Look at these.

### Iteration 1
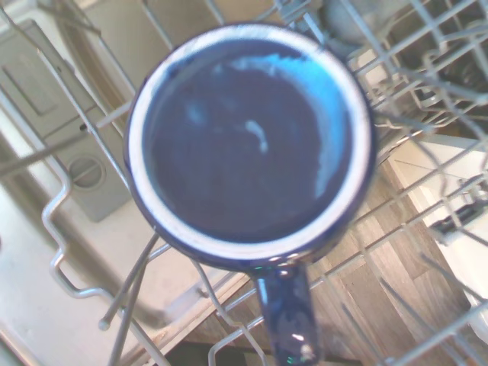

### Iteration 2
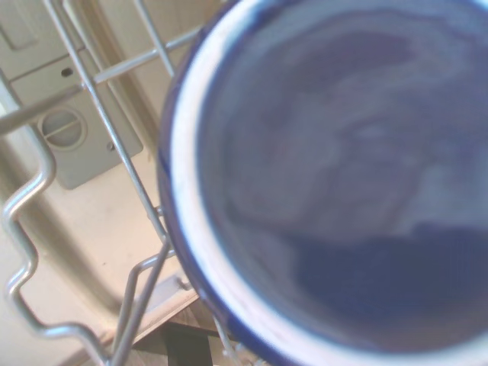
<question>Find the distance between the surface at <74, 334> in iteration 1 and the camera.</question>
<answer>The estimated depth of the surface at <74, 334> in iteration 1 from the camera is 481 millimetres.</answer>
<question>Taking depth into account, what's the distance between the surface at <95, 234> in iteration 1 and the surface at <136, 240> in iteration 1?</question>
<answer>As the crow flies, the surface at <95, 234> in iteration 1 to the surface at <136, 240> in iteration 1 is 43 millimetres.</answer>
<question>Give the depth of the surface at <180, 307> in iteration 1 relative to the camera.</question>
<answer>The scene depth at the surface at <180, 307> in iteration 1 is 530 millimetres.</answer>
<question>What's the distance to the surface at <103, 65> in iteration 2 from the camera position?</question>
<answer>The surface at <103, 65> in iteration 2 lies at roughly 415 millimetres from the camera.</answer>
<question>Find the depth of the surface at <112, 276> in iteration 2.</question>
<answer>The range from the camera to the surface at <112, 276> in iteration 2 is 436 millimetres.</answer>
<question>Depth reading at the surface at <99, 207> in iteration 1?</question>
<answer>The range from the camera to the surface at <99, 207> in iteration 1 is 492 millimetres.</answer>
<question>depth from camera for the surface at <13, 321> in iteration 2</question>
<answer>Measured from the camera, the surface at <13, 321> in iteration 2 is 400 millimetres away.</answer>
